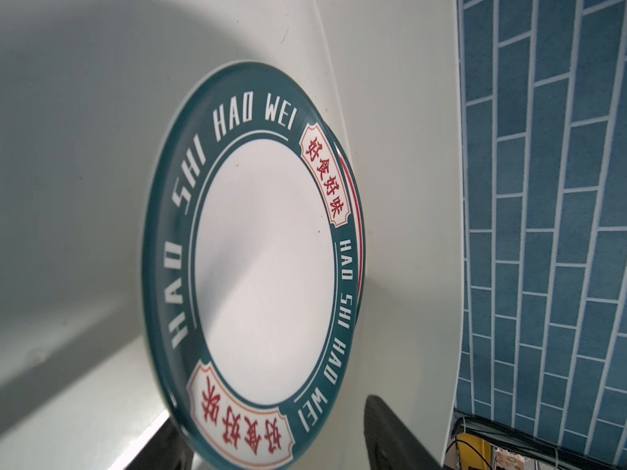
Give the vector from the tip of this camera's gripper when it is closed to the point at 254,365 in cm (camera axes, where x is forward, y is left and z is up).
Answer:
(4.2, 1.8, -0.6)

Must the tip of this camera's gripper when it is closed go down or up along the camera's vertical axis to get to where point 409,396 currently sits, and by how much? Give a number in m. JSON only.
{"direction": "down", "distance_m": 0.056}

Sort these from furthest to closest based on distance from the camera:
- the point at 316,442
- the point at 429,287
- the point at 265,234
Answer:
the point at 429,287 > the point at 316,442 > the point at 265,234

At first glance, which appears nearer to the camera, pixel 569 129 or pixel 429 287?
pixel 429 287

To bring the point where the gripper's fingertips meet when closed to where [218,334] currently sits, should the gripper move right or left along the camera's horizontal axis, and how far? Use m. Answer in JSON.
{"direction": "left", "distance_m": 0.031}

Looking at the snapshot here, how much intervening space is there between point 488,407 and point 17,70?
97.1 cm

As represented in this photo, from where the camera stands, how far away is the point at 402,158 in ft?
0.694

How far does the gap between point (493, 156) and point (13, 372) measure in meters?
0.618

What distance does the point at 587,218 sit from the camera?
0.485 meters

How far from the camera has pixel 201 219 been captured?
4.18 inches

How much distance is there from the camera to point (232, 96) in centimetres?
11.4

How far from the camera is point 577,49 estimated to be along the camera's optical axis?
425 mm

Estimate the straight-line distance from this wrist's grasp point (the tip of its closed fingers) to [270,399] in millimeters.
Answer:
55

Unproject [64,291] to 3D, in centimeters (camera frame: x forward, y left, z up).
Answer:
(8.0, 8.7, -1.8)

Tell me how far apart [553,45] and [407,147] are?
15.19 inches

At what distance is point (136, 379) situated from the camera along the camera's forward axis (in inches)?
3.89

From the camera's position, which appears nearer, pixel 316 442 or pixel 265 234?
pixel 265 234

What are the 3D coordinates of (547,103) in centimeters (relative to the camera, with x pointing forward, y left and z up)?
(45.7, -33.7, 17.8)

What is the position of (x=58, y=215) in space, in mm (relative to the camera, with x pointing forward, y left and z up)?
(80, 87, 6)

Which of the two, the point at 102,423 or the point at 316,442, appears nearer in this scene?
the point at 102,423

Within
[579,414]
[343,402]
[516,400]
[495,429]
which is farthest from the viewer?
[495,429]

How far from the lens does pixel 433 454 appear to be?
0.173 metres

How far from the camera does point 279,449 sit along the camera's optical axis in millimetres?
126

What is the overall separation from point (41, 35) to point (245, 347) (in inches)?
5.25

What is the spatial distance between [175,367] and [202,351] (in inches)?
0.84

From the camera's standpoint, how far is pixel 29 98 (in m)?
0.075

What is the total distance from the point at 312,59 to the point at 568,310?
0.636m
